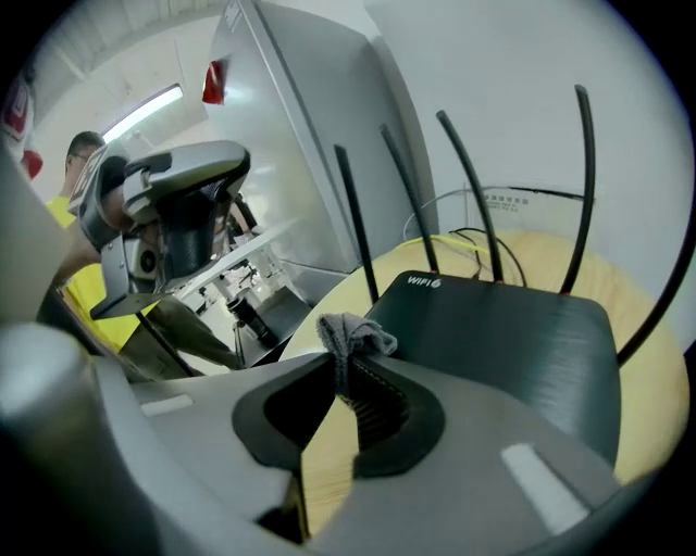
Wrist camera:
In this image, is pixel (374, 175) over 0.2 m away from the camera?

yes

